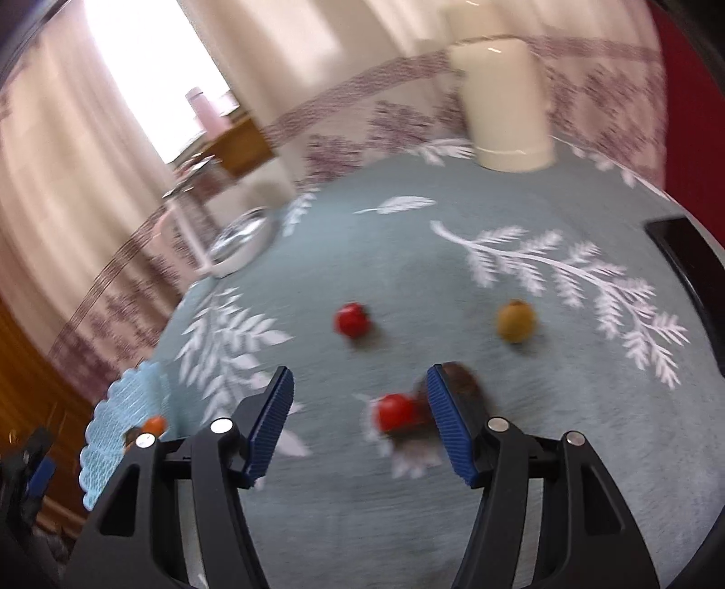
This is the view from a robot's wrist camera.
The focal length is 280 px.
So how far away from us is pixel (478,146) in this picture? (in mm)
Answer:
Maybe 327 mm.
Is pixel (439,251) at less than 400 mm from the camera?
Answer:
yes
Depth to pixel (457,74), please. (in mm)
Answer:
253 mm.
Need depth of pixel (559,109) from the camera. (in mm)
Answer:
371 mm, roughly.
Checking: how far is pixel (178,139) from pixel (457,74)? (in mm)
Answer:
About 807 mm.
Camera-to-pixel (422,530) range? (in mm)
Answer:
It's 112 mm away.
